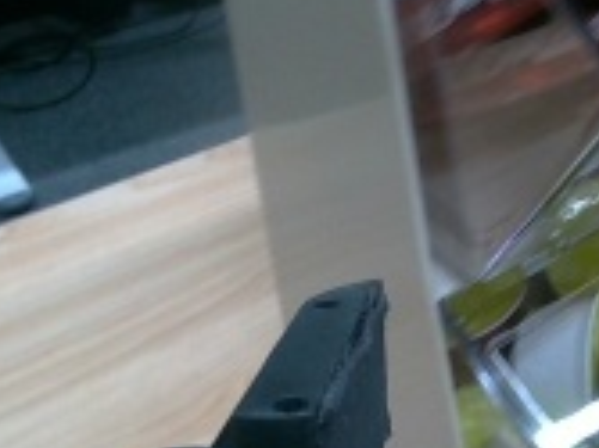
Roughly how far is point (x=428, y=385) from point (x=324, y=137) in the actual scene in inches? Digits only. 2.9
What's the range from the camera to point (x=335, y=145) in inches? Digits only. 8.2
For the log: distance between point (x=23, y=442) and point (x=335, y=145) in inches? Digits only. 8.0
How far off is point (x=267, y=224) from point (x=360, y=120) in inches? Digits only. 3.6
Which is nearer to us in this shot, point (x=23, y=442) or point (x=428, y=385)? point (x=428, y=385)
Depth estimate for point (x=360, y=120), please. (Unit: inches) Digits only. 7.5
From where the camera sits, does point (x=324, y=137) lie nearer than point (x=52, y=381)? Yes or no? Yes
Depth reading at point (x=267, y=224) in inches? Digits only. 10.8
